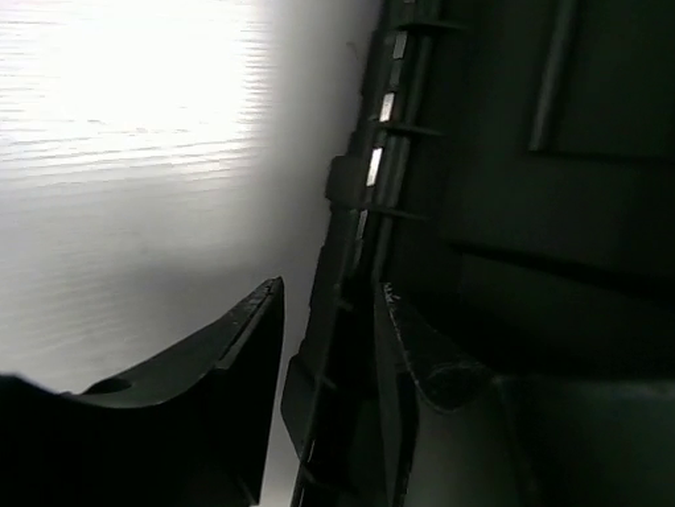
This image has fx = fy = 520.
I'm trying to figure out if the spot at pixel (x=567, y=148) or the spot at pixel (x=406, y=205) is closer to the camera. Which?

the spot at pixel (x=567, y=148)

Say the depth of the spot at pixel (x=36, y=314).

22.6 cm

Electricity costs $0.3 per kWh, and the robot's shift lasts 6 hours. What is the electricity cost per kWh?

$0.3 per kWh

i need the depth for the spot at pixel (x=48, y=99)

21.2 cm

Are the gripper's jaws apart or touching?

The gripper's jaws are apart.

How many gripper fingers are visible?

Two fingers

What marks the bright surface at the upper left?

Fine, roughly horizontal lines

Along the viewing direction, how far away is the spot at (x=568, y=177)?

12.4 cm

